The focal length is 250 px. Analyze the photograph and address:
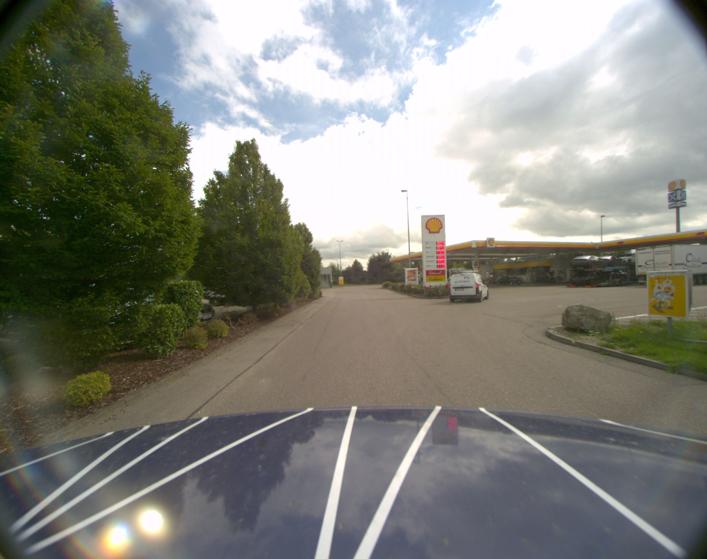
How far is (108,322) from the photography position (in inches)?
132

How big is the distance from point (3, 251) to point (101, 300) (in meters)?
1.22

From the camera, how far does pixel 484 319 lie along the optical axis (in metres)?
9.74

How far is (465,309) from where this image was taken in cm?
1271

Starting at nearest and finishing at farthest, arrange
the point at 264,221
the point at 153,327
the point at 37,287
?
the point at 37,287, the point at 153,327, the point at 264,221

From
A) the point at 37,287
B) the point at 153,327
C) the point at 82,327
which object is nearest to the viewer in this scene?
the point at 37,287

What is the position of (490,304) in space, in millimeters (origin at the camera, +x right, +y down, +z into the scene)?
(7915, 1279, 14488)

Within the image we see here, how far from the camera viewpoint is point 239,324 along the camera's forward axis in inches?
344

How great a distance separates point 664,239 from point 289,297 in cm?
4438

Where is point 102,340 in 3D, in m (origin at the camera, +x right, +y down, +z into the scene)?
(-3.49, 0.81, 3.44)

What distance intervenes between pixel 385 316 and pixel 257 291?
5.58m

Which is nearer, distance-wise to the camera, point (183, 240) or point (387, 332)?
point (183, 240)

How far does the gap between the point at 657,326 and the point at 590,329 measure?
2.04 m

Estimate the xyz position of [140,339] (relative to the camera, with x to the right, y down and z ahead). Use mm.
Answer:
(-3454, 916, 3989)

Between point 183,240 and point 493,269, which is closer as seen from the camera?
point 183,240

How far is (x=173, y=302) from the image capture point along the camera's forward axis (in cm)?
566

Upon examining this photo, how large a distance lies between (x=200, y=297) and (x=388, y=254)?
6738 cm

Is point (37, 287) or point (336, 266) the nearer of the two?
point (37, 287)

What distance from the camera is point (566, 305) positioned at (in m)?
12.7

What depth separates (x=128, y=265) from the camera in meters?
3.03

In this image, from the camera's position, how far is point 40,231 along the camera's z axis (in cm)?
272

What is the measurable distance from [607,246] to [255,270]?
46704mm

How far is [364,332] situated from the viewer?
7926 mm
